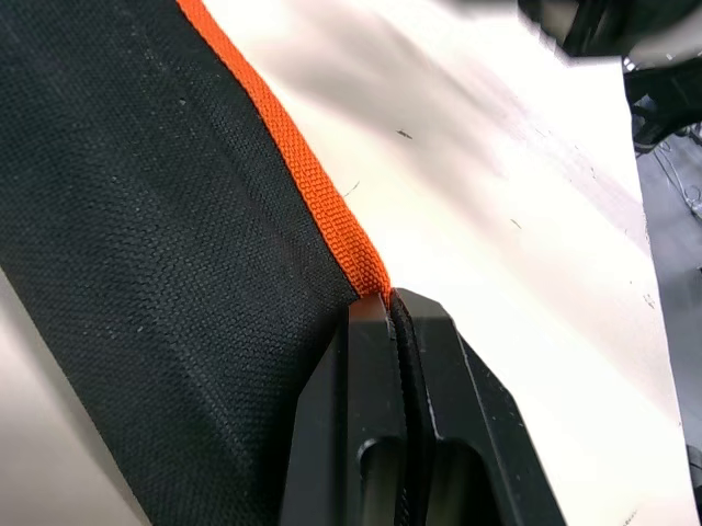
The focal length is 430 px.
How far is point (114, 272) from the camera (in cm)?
7.3
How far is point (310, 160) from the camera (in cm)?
11.0
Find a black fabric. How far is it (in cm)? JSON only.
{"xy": [142, 219], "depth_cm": 7.8}
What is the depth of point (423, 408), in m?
0.06
